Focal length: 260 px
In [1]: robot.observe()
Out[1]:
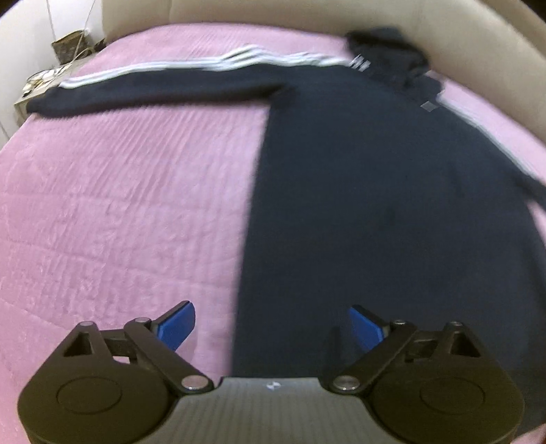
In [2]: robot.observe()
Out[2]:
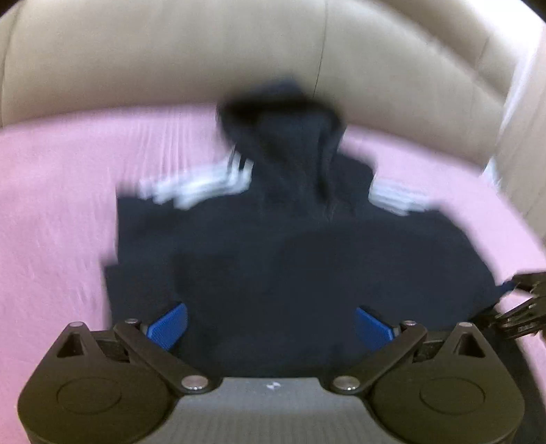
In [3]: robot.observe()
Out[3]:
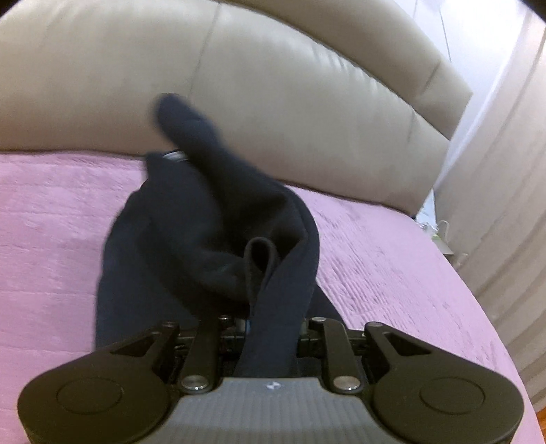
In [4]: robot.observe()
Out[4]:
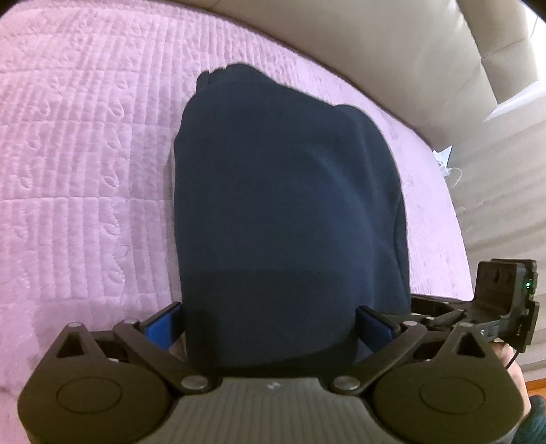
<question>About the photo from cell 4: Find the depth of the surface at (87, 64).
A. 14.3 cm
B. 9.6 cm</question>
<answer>A.</answer>
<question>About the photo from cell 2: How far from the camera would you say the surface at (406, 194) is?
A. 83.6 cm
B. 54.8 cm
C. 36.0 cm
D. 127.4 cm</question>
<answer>C.</answer>
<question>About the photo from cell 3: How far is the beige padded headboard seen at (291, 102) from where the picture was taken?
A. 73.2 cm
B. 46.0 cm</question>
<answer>B.</answer>
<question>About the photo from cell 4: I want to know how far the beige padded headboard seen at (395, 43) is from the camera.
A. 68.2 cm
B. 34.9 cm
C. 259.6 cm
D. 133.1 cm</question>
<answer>B.</answer>
